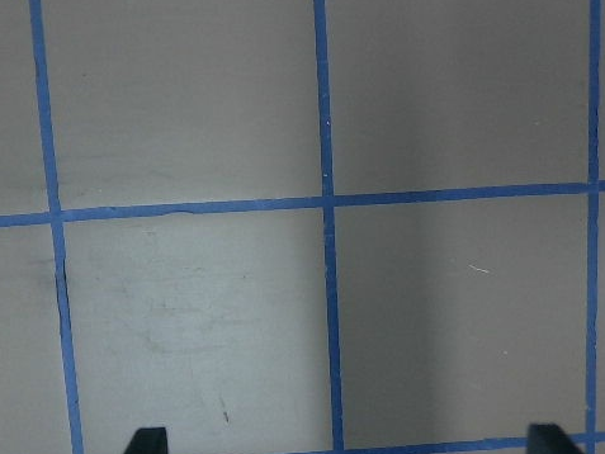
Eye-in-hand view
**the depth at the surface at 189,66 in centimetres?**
About 50.8 cm

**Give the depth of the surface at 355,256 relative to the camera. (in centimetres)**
About 53.4 cm

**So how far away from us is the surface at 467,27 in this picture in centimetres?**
About 51.6 cm

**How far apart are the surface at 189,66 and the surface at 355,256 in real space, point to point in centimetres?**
About 22.2 cm

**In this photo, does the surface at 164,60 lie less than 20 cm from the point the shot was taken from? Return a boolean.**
False

